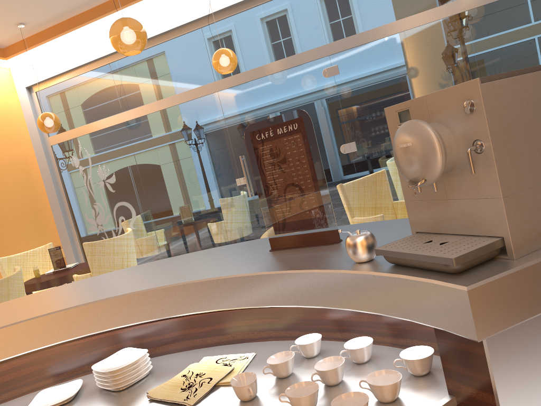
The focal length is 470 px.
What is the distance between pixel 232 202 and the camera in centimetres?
678

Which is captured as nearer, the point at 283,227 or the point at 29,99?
the point at 283,227

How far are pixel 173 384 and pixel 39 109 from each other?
7.54m

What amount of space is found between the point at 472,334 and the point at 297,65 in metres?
5.69

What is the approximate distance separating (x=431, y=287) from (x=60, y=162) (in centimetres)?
788

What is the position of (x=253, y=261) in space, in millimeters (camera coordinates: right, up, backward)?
(-52, -180, -1432)

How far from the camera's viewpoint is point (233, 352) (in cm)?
150

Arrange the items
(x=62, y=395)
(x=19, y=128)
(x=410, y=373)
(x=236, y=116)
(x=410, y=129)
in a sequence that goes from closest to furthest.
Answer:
(x=410, y=129), (x=410, y=373), (x=62, y=395), (x=236, y=116), (x=19, y=128)

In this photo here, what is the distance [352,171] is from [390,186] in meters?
0.53

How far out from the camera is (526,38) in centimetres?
520

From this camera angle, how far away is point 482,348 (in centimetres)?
88

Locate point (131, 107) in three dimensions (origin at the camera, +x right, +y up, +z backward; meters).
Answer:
(-2.10, 1.45, -7.10)

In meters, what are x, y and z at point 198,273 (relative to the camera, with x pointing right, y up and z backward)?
(-0.22, -0.22, -1.47)

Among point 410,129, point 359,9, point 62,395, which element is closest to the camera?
point 410,129

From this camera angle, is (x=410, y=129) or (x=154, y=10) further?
(x=154, y=10)

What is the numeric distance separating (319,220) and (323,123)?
4.86 meters

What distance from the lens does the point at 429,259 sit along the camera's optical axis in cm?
89

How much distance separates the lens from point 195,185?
6949 millimetres

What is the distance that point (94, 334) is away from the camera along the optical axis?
1.50 metres

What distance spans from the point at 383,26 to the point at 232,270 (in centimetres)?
510

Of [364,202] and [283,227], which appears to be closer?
[283,227]

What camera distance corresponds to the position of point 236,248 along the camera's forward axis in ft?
5.77

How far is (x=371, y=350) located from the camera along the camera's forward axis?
1.21 meters
